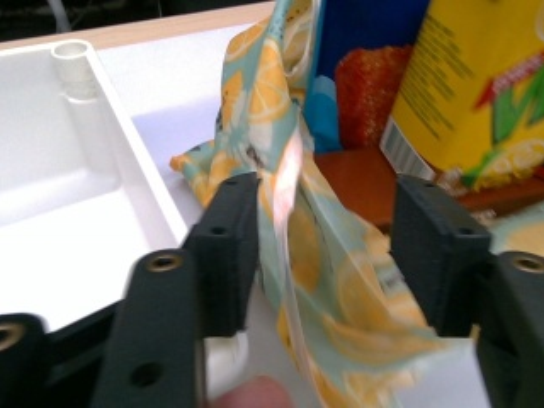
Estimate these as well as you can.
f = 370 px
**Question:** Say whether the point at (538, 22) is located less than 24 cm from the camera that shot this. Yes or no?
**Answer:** Yes

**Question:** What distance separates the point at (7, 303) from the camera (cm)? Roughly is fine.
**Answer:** About 19 cm.

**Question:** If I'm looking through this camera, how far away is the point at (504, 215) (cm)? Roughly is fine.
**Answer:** Looks like 17 cm.

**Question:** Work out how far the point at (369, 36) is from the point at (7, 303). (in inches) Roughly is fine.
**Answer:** Best guess: 8 in.

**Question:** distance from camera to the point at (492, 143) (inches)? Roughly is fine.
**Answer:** The depth is 6 in.

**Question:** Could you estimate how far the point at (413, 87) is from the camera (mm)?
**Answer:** It's roughly 151 mm from the lens.

